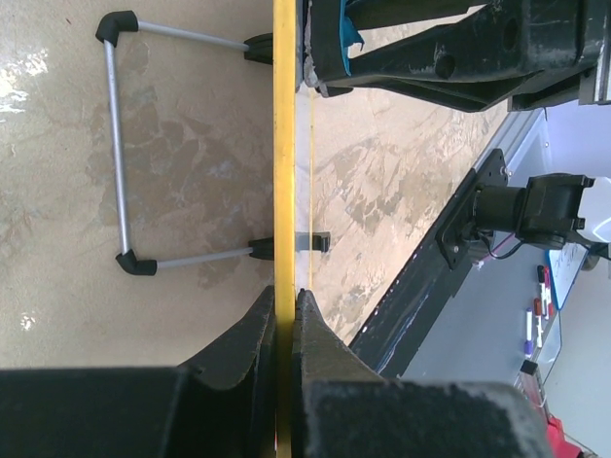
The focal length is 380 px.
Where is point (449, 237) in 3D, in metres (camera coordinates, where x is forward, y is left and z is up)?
(0.503, -0.193, -0.012)

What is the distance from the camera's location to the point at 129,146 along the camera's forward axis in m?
0.237

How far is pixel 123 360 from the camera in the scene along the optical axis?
0.252m

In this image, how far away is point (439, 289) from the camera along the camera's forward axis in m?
0.514

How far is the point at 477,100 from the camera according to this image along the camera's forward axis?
16.8cm

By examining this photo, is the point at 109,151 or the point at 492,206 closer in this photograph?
the point at 109,151

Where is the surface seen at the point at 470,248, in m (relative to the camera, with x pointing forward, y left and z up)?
(0.545, -0.239, -0.028)

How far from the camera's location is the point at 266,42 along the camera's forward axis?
280 mm

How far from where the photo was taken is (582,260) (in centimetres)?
97.8

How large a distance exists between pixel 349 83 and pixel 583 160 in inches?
28.25

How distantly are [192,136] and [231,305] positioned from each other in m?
0.133

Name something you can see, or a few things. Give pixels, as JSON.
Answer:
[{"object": "silver wire stand", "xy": [117, 152]}]

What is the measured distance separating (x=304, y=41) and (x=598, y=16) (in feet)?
0.341

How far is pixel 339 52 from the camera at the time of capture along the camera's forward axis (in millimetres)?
160

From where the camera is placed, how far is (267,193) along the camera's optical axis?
0.311m

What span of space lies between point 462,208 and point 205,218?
0.371m

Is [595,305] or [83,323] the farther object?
[595,305]
